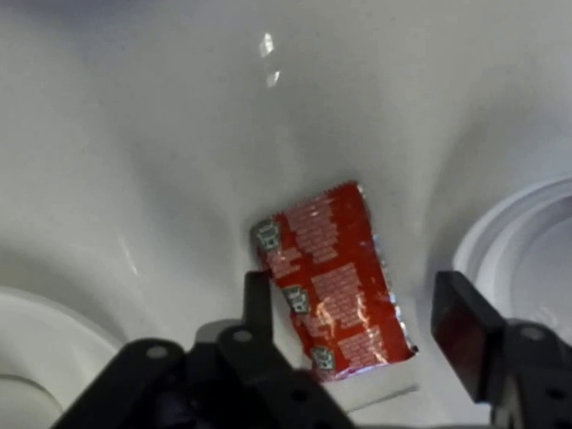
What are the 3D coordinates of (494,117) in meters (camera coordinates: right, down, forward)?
(0.058, -0.027, 0.161)

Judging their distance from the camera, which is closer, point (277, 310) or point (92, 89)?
point (92, 89)

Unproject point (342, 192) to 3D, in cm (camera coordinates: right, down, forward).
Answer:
(1.6, -0.6, 16.3)

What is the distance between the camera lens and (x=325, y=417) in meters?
0.089

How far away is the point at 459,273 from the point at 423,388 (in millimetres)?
56

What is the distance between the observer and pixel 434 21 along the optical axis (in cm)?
15.2

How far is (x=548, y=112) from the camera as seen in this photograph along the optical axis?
161 millimetres

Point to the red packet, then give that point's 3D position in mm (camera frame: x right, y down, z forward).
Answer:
(339, 281), at (16, 20, 168)

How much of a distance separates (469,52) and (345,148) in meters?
0.042

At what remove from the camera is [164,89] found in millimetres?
158

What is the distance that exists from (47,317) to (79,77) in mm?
78

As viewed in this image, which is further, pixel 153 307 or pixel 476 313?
pixel 153 307

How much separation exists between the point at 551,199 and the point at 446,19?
0.062 meters

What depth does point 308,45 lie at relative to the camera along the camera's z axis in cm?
15.4

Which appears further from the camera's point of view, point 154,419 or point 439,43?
point 439,43

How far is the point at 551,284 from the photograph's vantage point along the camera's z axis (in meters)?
0.180

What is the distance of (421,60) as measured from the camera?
0.510 ft

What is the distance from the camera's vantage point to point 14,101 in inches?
6.28
